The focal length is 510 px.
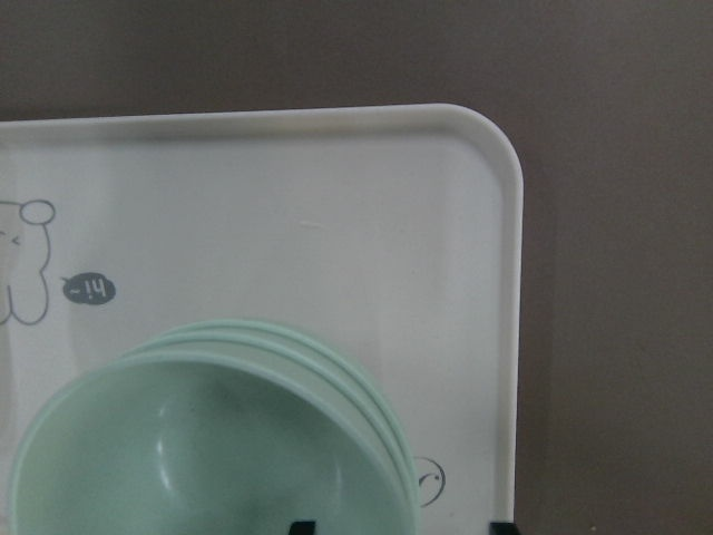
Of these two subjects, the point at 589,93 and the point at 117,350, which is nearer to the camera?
the point at 589,93

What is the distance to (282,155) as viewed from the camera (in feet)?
0.754

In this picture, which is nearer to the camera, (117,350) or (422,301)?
(422,301)

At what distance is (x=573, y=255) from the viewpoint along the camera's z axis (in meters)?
0.220

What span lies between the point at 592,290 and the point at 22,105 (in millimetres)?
276

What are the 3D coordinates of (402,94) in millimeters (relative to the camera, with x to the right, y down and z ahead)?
(19, -73, 220)

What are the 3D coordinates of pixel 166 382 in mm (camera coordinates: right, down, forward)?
(-77, 47, 209)

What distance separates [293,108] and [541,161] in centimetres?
10.9

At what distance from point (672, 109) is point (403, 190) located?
0.368ft

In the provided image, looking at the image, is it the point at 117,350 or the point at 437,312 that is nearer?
the point at 437,312

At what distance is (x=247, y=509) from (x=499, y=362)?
0.412ft

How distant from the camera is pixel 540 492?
237mm

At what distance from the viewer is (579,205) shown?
8.54 inches

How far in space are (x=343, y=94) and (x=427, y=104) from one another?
1.43 inches

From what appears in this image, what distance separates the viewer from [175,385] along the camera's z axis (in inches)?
8.30

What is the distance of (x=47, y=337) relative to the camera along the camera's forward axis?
0.260 metres

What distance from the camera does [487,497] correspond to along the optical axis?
239mm

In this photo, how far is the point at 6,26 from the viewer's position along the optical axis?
0.790 ft

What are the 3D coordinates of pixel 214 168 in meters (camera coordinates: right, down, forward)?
(-0.065, -0.044, 0.235)

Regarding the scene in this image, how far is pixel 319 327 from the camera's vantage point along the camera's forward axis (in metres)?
0.239

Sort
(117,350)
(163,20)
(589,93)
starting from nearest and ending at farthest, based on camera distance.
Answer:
(589,93), (163,20), (117,350)

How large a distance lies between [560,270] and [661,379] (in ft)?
0.211

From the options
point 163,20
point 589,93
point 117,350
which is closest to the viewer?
point 589,93
